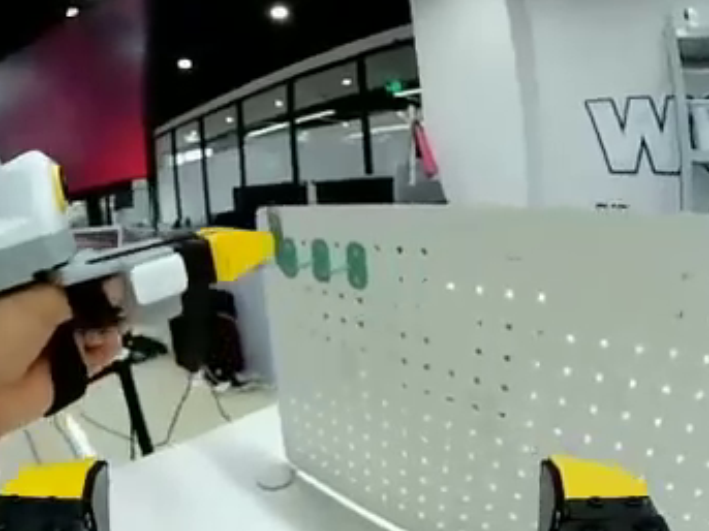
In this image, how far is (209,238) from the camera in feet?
0.77

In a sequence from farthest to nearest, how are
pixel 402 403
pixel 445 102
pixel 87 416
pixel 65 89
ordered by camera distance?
pixel 445 102 > pixel 87 416 > pixel 65 89 > pixel 402 403

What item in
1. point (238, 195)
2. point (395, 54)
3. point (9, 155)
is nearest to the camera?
point (9, 155)

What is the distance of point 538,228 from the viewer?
0.28 m

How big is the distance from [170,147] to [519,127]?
5003 millimetres

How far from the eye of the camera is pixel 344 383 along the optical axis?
0.46 metres

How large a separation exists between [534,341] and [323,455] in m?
0.33

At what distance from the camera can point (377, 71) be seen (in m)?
3.78

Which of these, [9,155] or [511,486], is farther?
[9,155]

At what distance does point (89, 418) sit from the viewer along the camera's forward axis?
2150 mm

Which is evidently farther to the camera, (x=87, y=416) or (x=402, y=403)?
(x=87, y=416)

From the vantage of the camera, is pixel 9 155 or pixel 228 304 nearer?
pixel 9 155

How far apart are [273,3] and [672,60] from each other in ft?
10.50

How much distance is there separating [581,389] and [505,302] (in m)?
0.09

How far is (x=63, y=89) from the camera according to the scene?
23.80 inches

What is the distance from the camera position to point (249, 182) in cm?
531.2

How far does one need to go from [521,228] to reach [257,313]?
235.5cm

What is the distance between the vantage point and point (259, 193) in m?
3.06

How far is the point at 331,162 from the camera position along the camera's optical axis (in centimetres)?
438.9

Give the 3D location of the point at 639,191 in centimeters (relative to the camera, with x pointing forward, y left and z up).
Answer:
(213.2, -167.0, 42.6)

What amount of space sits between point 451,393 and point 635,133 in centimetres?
247.4

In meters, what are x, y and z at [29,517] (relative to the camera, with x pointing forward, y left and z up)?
(0.063, 0.068, -0.055)

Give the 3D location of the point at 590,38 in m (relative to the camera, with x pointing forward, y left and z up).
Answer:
(2.109, -1.453, 1.362)
